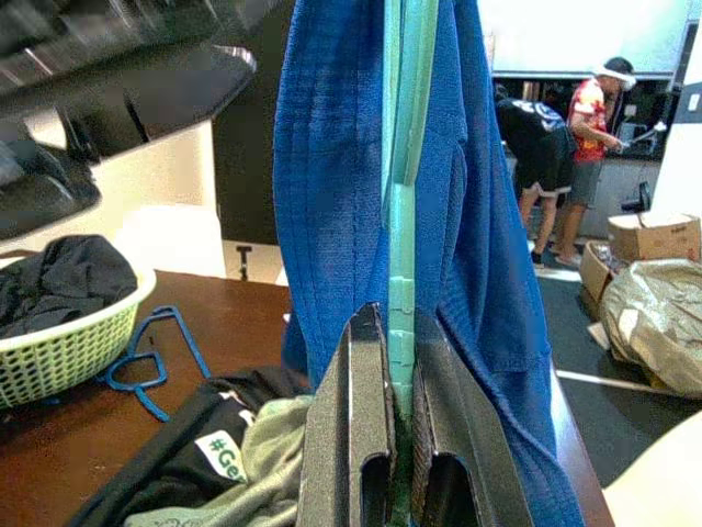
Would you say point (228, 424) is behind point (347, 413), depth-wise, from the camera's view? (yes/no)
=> Yes
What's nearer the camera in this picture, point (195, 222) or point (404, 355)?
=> Point (404, 355)
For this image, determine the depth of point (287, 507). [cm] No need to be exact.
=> Around 29 cm
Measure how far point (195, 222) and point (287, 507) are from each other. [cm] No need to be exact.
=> Around 85 cm
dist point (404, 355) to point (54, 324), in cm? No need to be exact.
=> Around 57 cm
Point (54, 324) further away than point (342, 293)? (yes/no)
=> Yes
